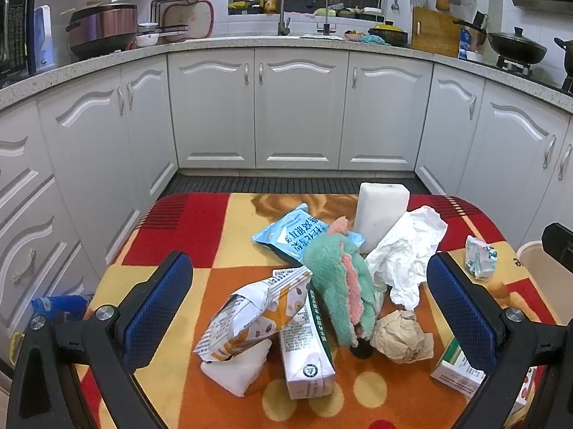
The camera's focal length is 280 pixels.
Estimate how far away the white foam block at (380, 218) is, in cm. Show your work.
Real size ≈ 5.1 cm
Endpoints: (355, 214), (396, 221)
Size in pixels = sqrt((396 - 355)^2 + (221 - 214)^2) = 42 px
Distance from the camera = focal length * real size / size in pixels = 280 * 5.1 / 42 = 34.0 cm
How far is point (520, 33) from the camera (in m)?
0.92
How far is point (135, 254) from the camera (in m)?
0.31
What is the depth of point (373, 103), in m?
1.39
